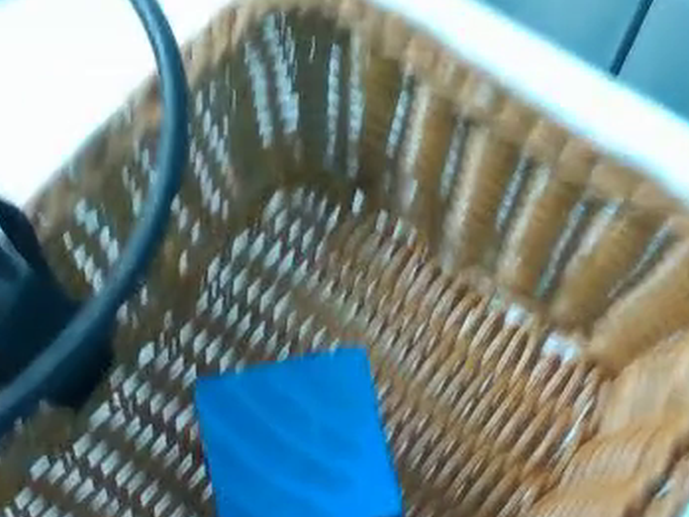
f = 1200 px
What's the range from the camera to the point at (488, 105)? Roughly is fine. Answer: 41 cm
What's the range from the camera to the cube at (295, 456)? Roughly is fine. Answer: 39 cm
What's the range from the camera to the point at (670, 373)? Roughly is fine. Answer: 41 cm
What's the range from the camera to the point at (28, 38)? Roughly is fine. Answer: 57 cm
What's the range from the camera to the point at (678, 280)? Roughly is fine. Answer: 40 cm
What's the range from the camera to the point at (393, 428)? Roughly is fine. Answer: 48 cm
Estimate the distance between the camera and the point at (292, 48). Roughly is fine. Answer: 45 cm
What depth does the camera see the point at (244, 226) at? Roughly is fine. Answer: 50 cm
